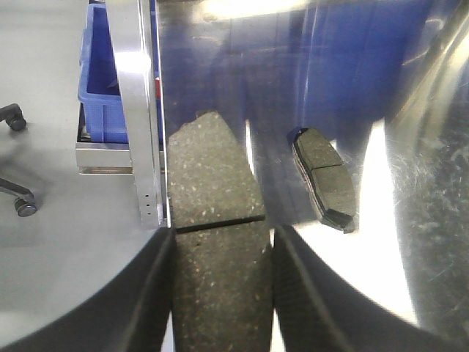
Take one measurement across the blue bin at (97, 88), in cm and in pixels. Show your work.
Real size ≈ 30.9 cm
Opposite edges: (86, 21), (107, 142)
Apparent size = sqrt((107 - 86)^2 + (142 - 21)^2) = 123 px
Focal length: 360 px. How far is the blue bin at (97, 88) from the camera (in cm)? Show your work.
Depth = focal length * real size / apparent size = 360 * 30.9 / 123 = 90.4 cm
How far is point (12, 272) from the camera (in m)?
1.03
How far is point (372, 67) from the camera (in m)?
0.45
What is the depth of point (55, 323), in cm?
7.0
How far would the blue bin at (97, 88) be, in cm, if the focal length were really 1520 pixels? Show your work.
Depth = focal length * real size / apparent size = 1520 * 30.9 / 123 = 381.9 cm
